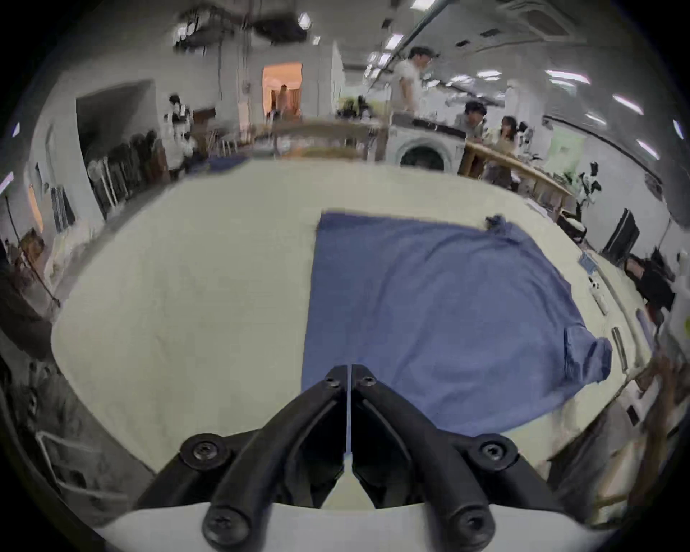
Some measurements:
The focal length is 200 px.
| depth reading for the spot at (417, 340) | 24.3 cm. |
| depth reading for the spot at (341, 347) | 23.2 cm. |
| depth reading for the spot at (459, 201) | 60.2 cm. |
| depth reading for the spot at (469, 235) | 41.1 cm. |
